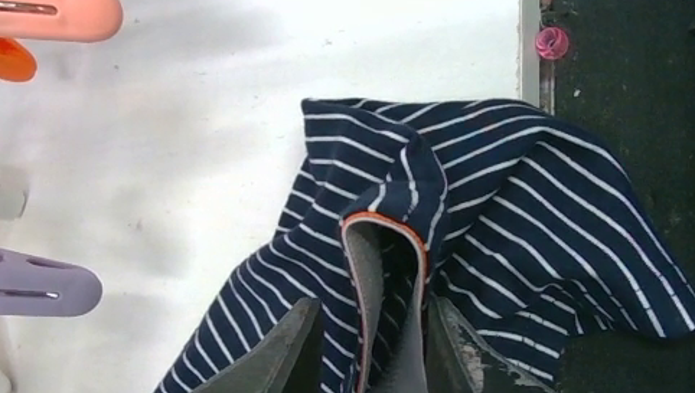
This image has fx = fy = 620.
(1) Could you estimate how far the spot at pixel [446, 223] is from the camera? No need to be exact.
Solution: ~15 centimetres
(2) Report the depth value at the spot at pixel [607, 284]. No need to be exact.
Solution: ~14 centimetres
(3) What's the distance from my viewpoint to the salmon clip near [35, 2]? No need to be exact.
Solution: ~15 centimetres
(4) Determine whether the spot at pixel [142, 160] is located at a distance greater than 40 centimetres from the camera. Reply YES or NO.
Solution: NO
